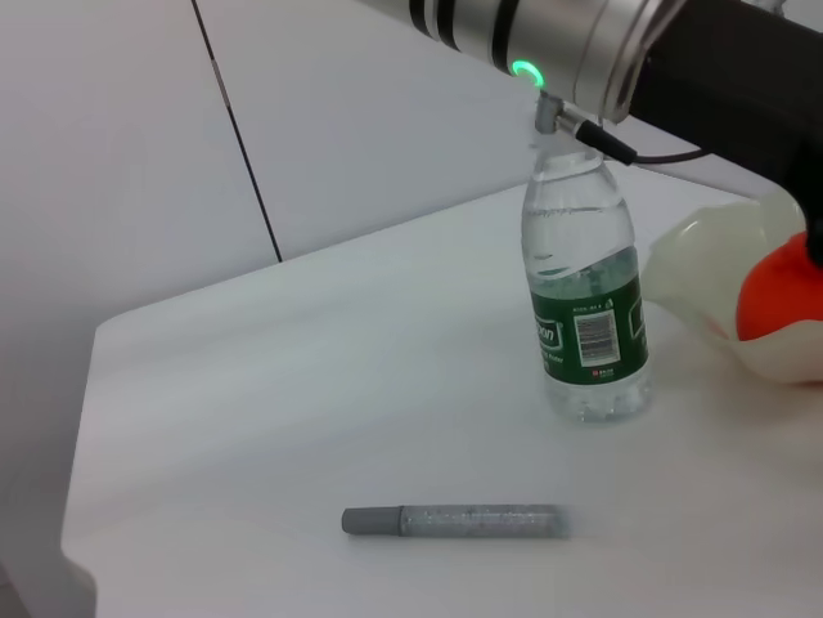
Can you estimate how long the grey art knife at pixel 452,520 is? Measure in inches.
About 4.5 inches, I think.
To grasp the grey art knife at pixel 452,520, what opening width is needed? Measure in inches.
I'd put it at 0.6 inches.
Compare the depth of the pale fruit plate at pixel 701,278 and the orange at pixel 778,303; which is closer to the camera?
I'd say the orange.
The pale fruit plate at pixel 701,278 from the grey art knife at pixel 452,520, distance? Measure in inches.
That's roughly 9.9 inches.
